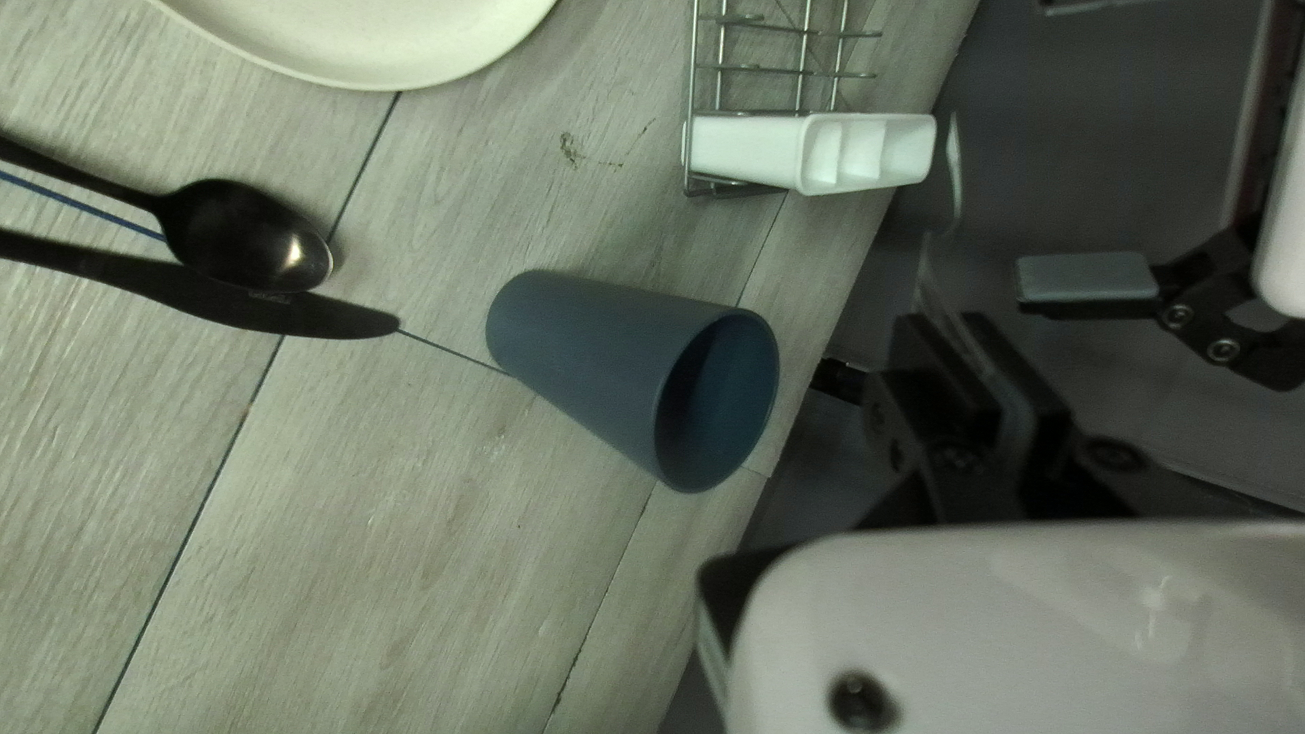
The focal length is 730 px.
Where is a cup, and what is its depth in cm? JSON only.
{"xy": [597, 354], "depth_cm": 32.4}
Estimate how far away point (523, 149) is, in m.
0.393
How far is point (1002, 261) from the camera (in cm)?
67.9
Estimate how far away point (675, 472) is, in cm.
33.6
